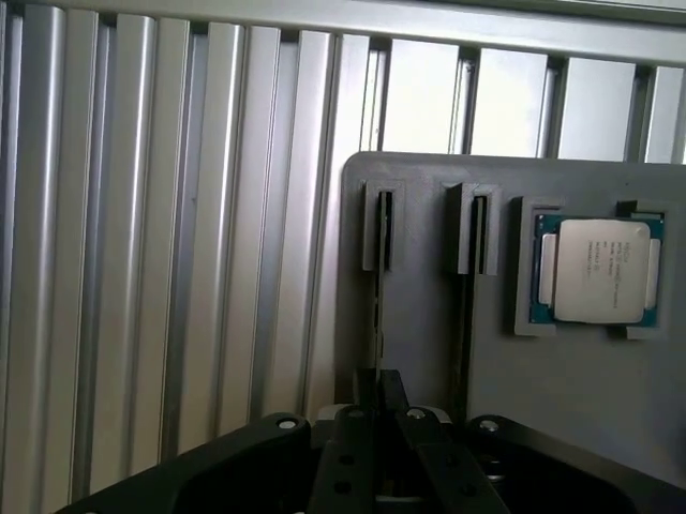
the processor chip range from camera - 17 cm
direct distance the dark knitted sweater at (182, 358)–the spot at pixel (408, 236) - not in frame
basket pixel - basket not found
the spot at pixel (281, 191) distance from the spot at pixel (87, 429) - 14 cm
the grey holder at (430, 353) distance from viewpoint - 19 cm
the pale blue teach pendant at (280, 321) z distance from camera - can't see any pale blue teach pendant
